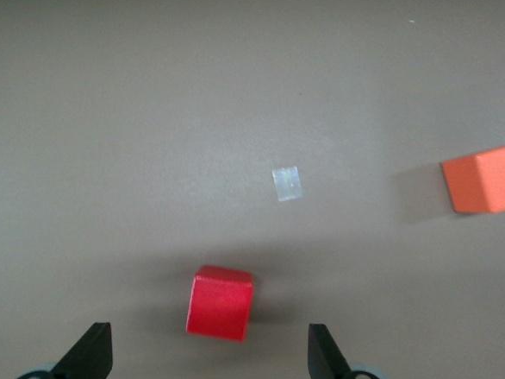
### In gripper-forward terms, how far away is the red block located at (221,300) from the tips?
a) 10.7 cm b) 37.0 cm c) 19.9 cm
a)

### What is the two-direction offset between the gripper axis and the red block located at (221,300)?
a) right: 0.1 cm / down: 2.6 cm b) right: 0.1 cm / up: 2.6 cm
a)

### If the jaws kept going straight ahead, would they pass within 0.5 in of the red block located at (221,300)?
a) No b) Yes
a)

